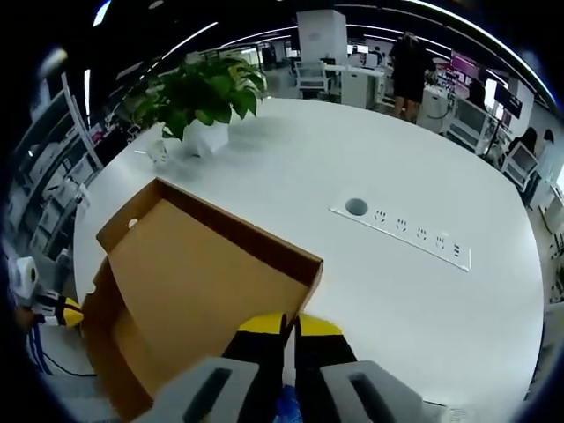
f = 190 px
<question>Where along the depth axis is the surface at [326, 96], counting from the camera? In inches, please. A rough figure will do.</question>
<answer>The depth of the surface at [326, 96] is 96 inches.</answer>
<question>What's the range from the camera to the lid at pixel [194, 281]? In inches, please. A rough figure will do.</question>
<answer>The lid at pixel [194, 281] has a depth from the camera of 7 inches.</answer>
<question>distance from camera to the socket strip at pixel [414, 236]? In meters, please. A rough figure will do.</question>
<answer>The range from the camera to the socket strip at pixel [414, 236] is 0.27 meters.</answer>
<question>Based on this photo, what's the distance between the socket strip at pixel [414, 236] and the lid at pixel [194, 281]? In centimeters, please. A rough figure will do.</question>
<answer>As the crow flies, the socket strip at pixel [414, 236] to the lid at pixel [194, 281] is 33 centimeters.</answer>
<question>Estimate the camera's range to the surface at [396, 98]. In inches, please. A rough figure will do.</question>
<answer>The camera is separated from the surface at [396, 98] by 65 inches.</answer>
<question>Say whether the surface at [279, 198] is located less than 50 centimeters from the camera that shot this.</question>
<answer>Yes</answer>
